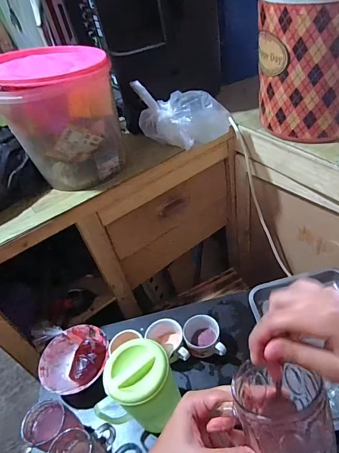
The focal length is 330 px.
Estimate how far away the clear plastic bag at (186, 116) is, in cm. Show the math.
Edge pixels: (141, 112), (230, 126)
Real size: about 22.1 cm
Apparent size = sqrt((230 - 141)^2 + (126 - 112)^2) = 90 px
Depth = focal length * real size / apparent size = 330 * 22.1 / 90 = 81.0 cm
